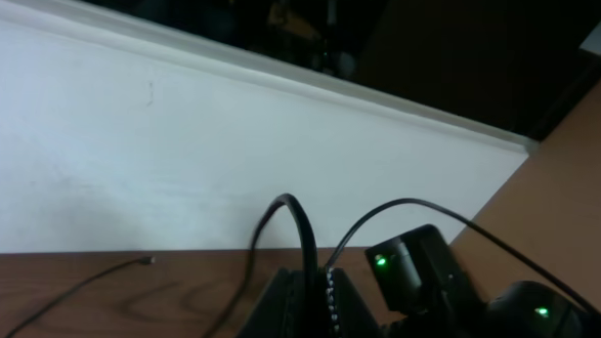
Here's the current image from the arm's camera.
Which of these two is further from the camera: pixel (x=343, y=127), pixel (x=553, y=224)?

pixel (x=553, y=224)

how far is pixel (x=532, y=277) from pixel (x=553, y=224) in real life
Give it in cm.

~14.2 cm

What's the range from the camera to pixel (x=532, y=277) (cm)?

~80.4 cm

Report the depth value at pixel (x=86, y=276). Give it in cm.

~52.3 cm

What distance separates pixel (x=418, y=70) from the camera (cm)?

~64.2 cm

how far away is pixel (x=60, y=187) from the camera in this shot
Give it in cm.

~46.4 cm

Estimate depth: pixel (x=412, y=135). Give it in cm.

~63.6 cm

